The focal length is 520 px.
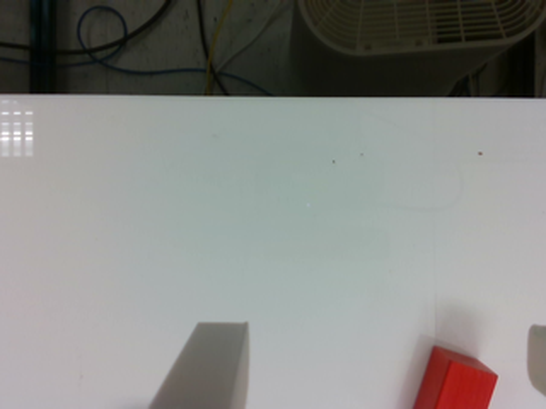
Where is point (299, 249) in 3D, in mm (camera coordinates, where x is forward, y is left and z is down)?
(312, -15, 28)

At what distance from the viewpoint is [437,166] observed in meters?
0.312

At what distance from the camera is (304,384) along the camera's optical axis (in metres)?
0.313

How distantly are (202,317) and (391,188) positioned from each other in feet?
0.449

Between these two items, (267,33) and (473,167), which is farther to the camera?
(267,33)

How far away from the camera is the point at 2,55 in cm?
123.6

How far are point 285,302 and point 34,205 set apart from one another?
0.159 meters

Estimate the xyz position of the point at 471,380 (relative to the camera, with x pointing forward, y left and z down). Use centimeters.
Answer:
(28.5, -10.7, 9.6)

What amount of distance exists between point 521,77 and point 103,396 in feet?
4.005

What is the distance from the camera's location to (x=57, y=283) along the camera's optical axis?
1.023ft

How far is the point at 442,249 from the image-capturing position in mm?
312

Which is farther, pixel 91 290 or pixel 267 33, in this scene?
pixel 267 33

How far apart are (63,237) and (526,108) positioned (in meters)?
0.284

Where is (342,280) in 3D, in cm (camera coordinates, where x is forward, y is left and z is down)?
(31.2, -4.1, 4.6)

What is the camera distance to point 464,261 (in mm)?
312

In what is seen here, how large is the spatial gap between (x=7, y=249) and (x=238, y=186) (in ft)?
0.462

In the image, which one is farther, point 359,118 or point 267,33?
point 267,33

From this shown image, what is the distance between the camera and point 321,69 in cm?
89.6

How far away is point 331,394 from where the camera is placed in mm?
313

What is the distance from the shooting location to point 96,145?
31.1 cm

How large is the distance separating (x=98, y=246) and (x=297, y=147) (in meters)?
0.132
